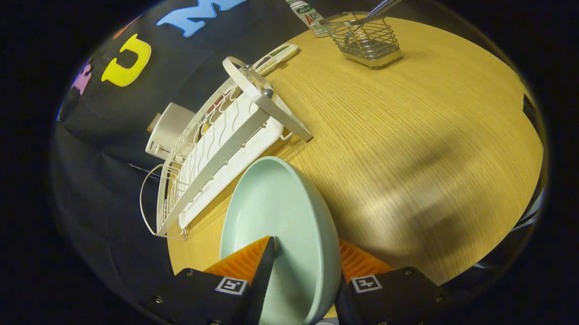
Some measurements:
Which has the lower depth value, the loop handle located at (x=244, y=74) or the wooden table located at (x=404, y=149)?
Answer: It looks like the wooden table is nearer.
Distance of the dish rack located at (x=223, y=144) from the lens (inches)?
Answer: Depth: 6.3 inches.
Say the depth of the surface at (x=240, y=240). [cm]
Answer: Roughly 19.3 centimetres.
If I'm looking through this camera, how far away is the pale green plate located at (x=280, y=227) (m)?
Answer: Estimated at 0.149 metres.
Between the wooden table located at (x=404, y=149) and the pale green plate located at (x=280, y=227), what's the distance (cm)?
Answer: They're about 14.3 centimetres apart.
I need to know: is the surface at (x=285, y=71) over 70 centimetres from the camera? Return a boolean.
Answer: false
